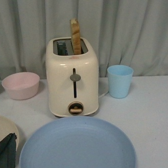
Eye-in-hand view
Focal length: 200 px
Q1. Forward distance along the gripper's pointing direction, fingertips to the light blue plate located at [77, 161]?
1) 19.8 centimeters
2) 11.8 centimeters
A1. 1)

